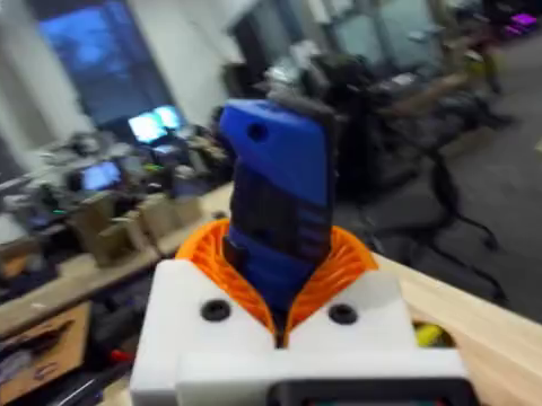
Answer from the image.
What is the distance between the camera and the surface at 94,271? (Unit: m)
approx. 2.01 m
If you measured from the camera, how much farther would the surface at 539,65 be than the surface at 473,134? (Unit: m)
approx. 0.78 m
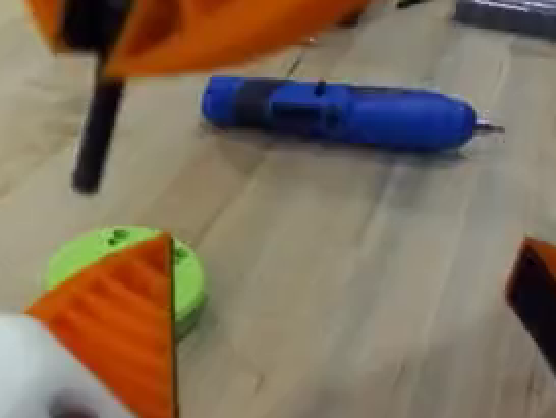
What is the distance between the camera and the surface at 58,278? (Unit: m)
approx. 0.39 m
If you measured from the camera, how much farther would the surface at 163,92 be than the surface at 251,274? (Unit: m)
approx. 0.18 m
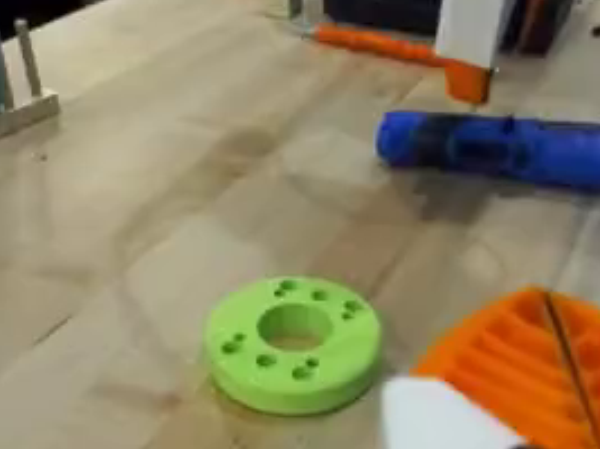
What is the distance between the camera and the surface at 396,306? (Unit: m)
approx. 0.46 m
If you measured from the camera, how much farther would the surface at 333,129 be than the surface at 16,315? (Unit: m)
approx. 0.19 m
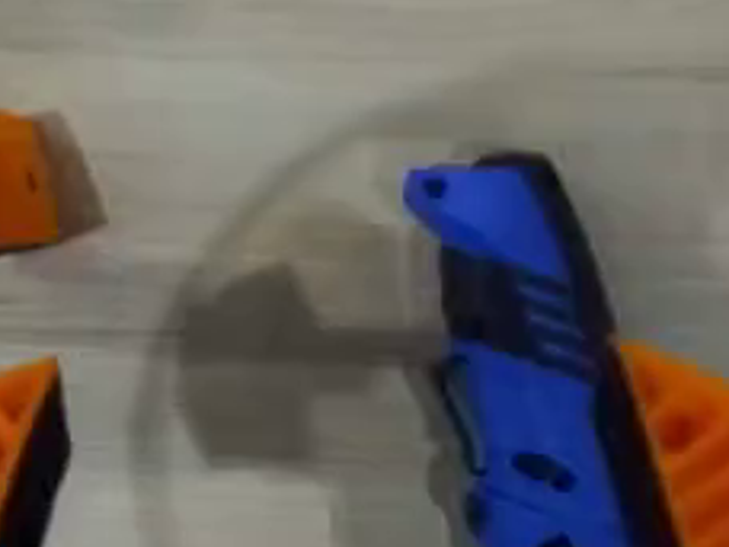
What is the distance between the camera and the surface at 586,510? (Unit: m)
approx. 0.32 m
